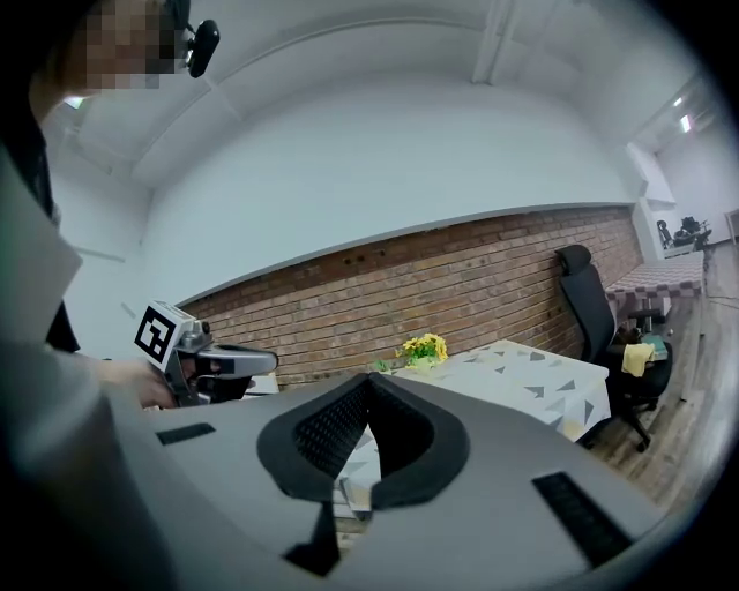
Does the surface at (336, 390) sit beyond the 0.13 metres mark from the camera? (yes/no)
No
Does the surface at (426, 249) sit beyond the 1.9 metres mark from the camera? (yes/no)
No
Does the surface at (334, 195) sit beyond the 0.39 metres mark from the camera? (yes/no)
Yes
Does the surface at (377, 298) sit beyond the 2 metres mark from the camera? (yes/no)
No
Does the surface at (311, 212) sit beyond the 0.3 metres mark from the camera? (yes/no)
Yes
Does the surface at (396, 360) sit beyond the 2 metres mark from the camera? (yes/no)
No
